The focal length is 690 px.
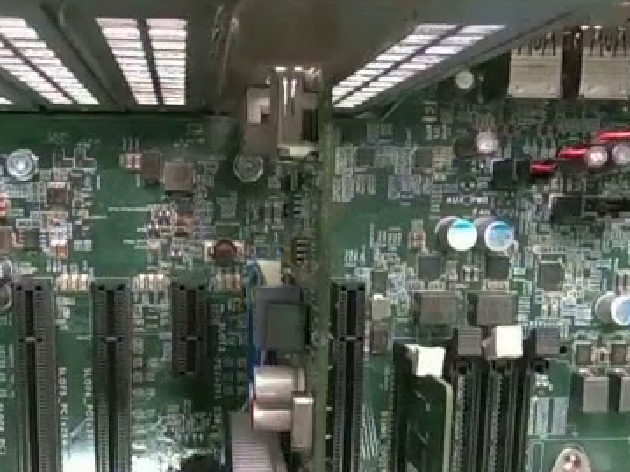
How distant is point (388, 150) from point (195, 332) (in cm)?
7.0

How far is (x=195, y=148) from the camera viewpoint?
0.587 feet

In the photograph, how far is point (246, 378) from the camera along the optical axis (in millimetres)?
184

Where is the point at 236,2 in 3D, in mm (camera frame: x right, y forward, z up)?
(-9, 81, 27)

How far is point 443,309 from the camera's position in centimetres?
18.9

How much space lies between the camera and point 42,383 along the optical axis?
171 mm

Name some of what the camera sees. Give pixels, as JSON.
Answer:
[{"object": "gpu", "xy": [265, 448]}]

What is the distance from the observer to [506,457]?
19.4cm

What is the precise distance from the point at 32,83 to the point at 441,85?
101 mm

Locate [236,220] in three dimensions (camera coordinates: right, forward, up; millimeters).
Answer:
(-21, 182, 4)

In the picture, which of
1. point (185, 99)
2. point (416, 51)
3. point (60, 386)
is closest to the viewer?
point (416, 51)

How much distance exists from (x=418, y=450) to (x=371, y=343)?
0.100 ft

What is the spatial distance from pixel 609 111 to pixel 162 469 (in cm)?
15.3

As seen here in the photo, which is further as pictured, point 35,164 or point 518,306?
point 518,306

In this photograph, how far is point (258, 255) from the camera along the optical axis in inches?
7.24

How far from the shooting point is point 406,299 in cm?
19.1

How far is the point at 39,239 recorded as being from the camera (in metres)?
0.171

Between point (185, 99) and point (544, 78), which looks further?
point (544, 78)
